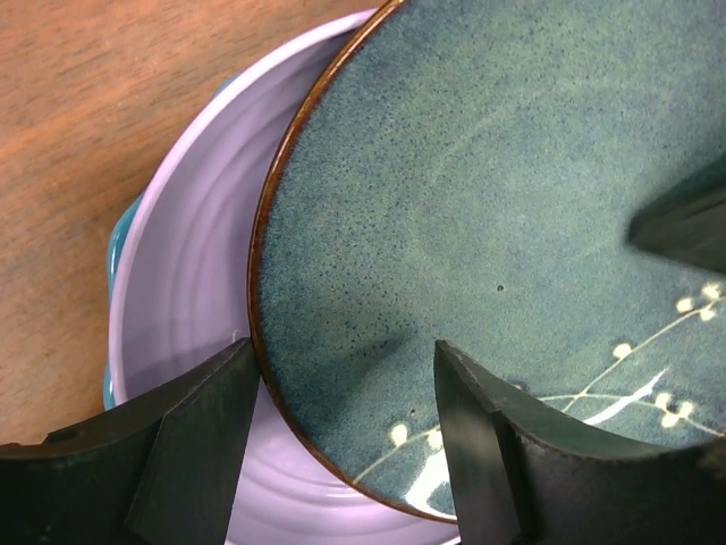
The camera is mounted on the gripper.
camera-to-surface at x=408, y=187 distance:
14 cm
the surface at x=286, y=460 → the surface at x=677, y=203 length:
17 cm
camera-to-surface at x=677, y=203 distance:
15 cm
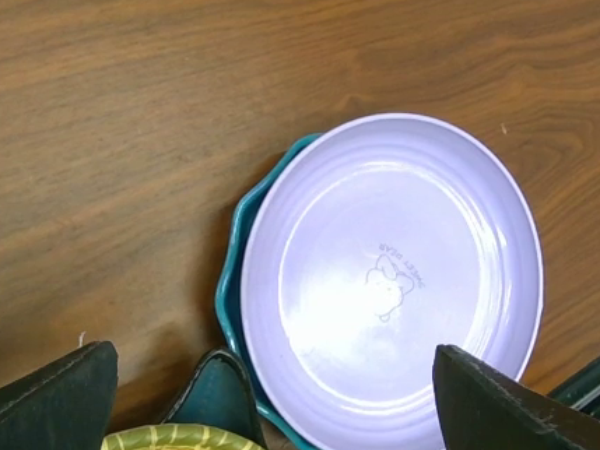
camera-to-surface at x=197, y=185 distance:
30 cm
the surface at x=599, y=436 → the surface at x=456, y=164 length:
27 cm
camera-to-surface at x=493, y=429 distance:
10 cm
